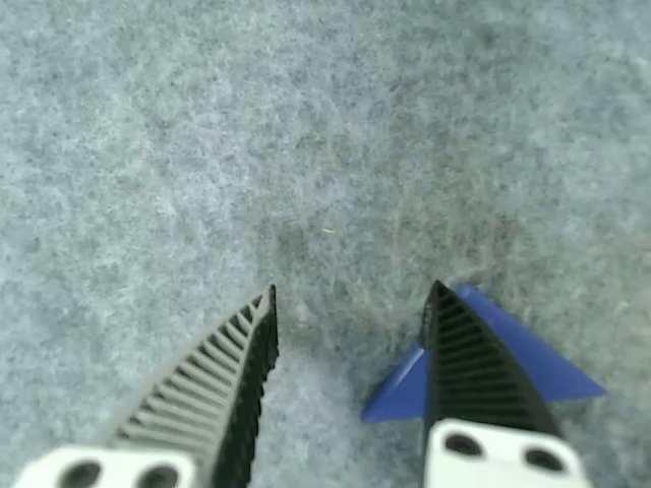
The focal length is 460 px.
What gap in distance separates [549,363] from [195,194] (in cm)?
11.0

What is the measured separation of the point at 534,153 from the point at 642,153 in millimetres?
32

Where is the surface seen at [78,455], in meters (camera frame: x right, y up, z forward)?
(-0.037, -0.032, 0.068)

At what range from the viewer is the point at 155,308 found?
5.27 inches

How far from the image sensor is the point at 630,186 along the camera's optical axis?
5.39 inches

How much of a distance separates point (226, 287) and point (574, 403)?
0.108 metres

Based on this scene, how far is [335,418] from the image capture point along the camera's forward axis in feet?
0.443

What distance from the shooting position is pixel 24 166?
13.4 centimetres

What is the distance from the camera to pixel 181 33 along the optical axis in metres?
0.136

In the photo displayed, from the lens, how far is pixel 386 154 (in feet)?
0.446

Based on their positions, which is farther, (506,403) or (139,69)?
(139,69)

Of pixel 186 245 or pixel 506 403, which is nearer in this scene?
pixel 506 403

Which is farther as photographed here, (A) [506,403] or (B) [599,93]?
(B) [599,93]

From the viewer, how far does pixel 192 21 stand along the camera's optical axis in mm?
136

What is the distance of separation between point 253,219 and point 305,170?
0.069ft

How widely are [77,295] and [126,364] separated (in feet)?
0.080

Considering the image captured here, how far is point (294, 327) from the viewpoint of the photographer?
135mm

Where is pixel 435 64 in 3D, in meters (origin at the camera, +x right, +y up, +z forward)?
(0.033, 0.053, 0.136)

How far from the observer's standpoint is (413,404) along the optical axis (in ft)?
0.419

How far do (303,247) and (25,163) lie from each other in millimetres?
84

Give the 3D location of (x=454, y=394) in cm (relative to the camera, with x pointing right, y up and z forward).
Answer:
(2.5, -2.9, 8.7)
